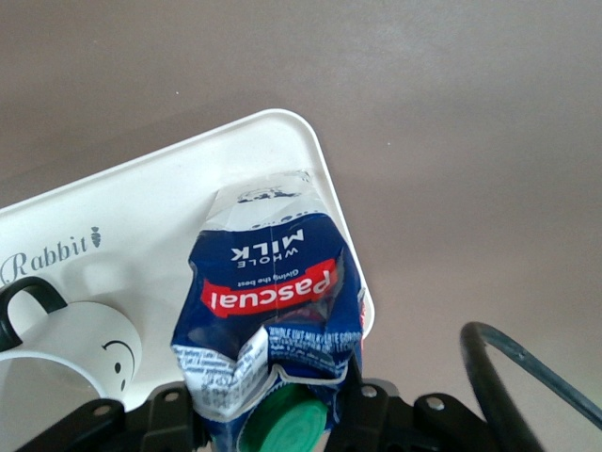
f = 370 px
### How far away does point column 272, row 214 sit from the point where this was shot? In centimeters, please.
~18.2 centimeters

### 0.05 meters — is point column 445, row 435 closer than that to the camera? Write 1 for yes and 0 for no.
0

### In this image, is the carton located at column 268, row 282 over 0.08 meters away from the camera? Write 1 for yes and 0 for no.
1

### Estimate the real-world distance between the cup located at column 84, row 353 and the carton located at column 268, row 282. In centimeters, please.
~16.4 centimeters

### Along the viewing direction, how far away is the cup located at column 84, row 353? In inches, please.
~8.9 inches

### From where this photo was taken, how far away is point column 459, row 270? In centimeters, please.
~34.4 centimeters

